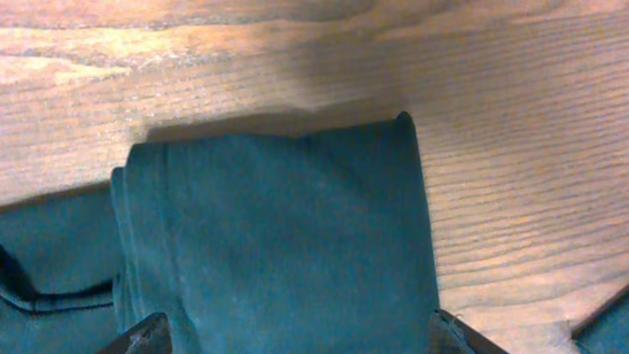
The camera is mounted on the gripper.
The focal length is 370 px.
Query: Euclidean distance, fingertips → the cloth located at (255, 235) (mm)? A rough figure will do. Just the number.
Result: 103
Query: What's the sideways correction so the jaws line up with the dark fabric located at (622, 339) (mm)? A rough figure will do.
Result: right 201
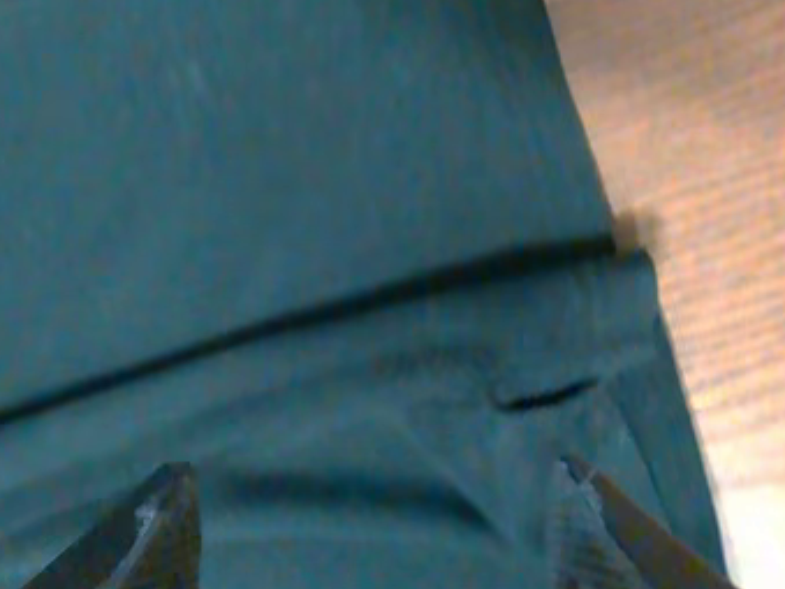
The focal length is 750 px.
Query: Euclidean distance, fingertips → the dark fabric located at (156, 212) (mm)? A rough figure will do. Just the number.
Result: 195
